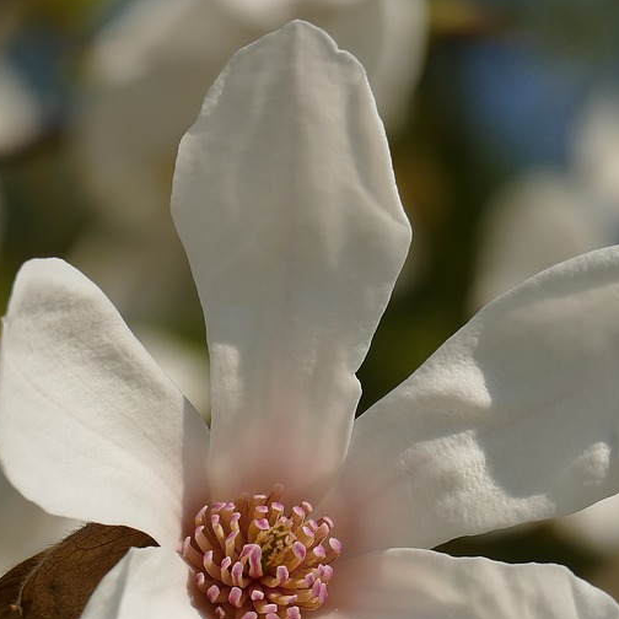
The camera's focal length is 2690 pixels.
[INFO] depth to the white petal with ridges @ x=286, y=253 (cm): 29
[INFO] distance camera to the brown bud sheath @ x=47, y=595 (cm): 28
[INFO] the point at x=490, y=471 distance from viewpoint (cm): 29
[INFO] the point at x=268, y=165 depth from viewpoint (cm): 28
